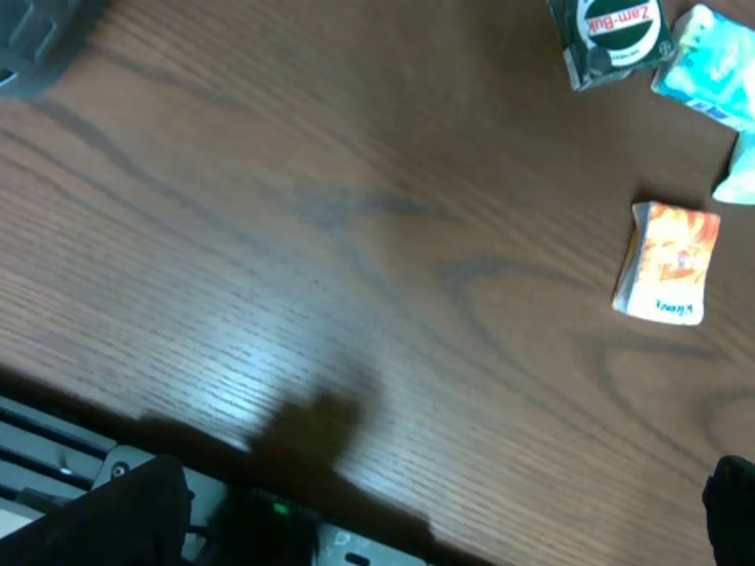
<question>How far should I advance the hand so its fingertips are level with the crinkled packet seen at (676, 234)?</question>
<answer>24.7 cm</answer>
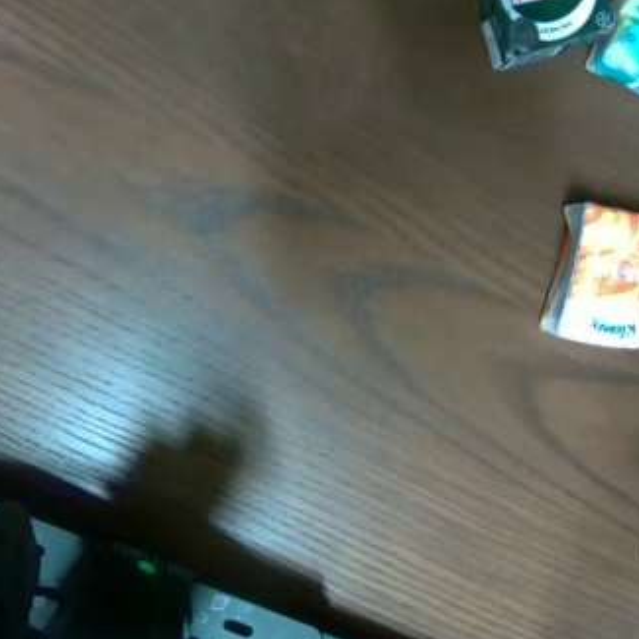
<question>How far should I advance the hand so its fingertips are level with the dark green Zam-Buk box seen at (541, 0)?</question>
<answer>29.6 cm</answer>
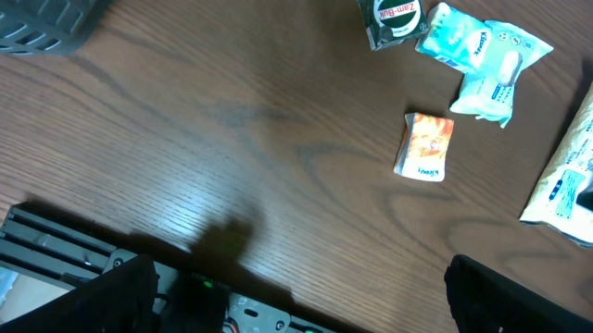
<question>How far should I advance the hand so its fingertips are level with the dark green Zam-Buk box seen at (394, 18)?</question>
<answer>29.6 cm</answer>
